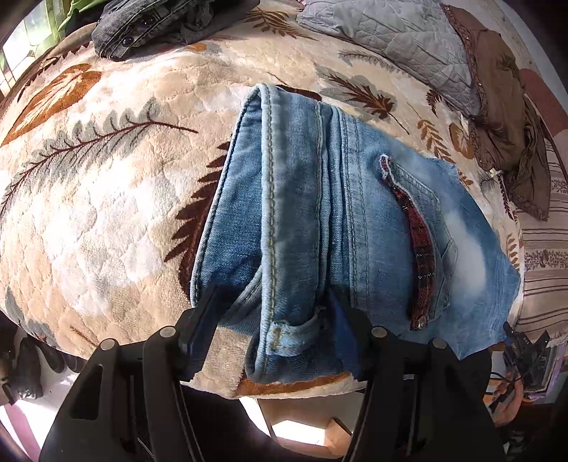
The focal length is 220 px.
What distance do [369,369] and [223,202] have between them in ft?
0.375

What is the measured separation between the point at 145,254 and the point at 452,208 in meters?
0.286

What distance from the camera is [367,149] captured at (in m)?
0.127

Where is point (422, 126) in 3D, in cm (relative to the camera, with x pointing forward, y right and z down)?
(27.3, 25.5, -17.9)

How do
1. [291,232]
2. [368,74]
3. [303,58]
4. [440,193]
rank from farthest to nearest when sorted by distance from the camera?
[368,74] > [303,58] > [440,193] > [291,232]

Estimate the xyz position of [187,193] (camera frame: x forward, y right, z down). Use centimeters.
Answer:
(13.3, -5.5, -2.5)

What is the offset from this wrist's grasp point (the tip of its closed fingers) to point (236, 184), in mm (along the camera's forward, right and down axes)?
(4, -23, -65)

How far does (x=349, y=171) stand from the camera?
11.8 cm

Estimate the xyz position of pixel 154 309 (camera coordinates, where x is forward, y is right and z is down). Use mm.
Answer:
(114, -72, 47)

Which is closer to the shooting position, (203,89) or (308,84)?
(203,89)

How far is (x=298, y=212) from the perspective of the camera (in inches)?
4.00

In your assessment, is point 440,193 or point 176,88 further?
point 440,193

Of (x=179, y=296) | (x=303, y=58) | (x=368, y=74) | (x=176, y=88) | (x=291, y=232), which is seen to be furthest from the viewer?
(x=368, y=74)

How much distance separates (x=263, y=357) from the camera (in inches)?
3.55

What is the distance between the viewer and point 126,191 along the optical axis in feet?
0.401

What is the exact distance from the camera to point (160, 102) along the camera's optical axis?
5.49 inches

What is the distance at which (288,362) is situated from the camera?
96 mm

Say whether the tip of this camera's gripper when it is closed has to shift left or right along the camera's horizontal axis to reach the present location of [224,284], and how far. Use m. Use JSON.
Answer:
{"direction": "left", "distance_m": 0.027}

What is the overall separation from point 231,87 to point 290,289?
0.606 feet

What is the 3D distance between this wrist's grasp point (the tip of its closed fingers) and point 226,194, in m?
0.064

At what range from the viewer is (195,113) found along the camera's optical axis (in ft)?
0.494

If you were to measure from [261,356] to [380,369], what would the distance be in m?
0.056

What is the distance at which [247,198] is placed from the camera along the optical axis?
0.133m

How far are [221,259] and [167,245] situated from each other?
1.41 inches

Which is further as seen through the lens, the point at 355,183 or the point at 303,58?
the point at 303,58

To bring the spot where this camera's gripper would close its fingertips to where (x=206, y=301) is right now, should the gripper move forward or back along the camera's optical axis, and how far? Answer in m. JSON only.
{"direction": "back", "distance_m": 0.035}

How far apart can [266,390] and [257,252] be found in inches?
4.36
